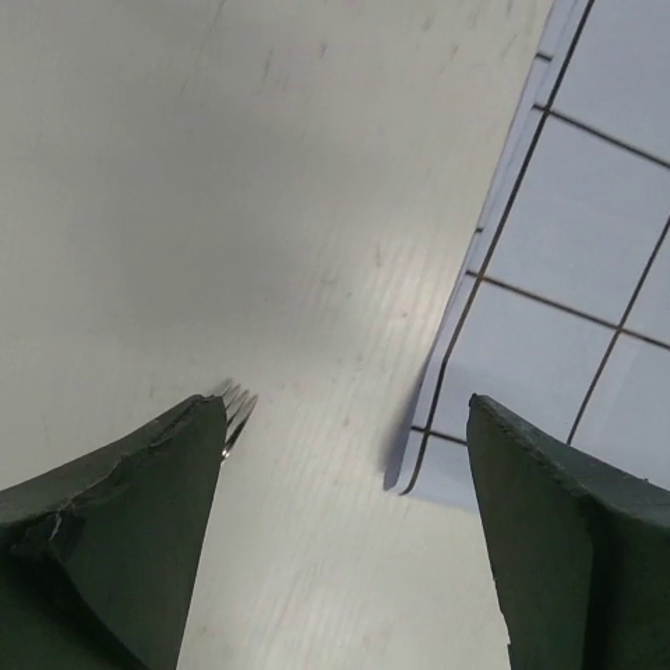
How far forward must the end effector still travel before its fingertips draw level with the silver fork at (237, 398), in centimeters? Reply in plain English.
Along the tool axis, the silver fork at (237, 398) sits beyond the tool tip by 7.0 centimeters.
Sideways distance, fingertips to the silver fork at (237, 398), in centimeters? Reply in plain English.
The left-right offset of the silver fork at (237, 398) with respect to the end effector is 5.3 centimeters to the left.
